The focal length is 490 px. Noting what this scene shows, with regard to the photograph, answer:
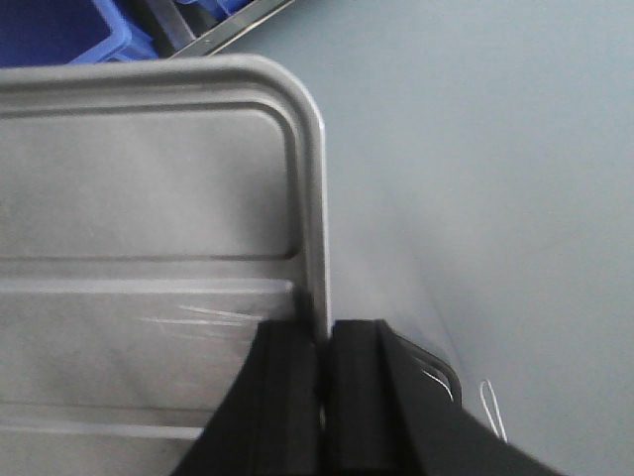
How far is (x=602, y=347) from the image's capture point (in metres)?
0.953

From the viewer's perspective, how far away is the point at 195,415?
14.6 cm

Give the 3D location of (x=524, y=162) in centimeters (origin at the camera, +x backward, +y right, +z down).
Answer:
(-92.2, 39.0, -11.2)

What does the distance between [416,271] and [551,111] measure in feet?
1.266

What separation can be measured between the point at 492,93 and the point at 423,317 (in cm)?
44.8

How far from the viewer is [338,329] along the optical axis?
0.102m

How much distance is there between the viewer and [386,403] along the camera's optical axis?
0.082m

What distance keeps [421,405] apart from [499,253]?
3.047 feet

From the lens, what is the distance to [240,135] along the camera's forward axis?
0.107 m

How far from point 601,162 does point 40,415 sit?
988 mm

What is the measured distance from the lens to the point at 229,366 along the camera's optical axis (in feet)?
0.447

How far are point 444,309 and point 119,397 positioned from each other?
0.881 meters

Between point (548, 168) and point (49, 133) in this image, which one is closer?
point (49, 133)

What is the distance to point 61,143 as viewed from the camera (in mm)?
113

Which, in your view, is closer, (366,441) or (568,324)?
(366,441)

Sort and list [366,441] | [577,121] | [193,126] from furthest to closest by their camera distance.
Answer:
[577,121] > [193,126] > [366,441]

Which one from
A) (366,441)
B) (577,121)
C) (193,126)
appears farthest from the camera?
(577,121)

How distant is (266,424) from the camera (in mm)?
74

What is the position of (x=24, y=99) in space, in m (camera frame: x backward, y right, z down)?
(-0.106, -0.063, -0.026)

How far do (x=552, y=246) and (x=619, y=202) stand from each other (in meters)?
0.144

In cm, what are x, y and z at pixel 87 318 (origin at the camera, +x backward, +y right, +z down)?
(-13.8, -6.4, 2.7)

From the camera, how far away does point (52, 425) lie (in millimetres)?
159

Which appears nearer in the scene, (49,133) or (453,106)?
(49,133)
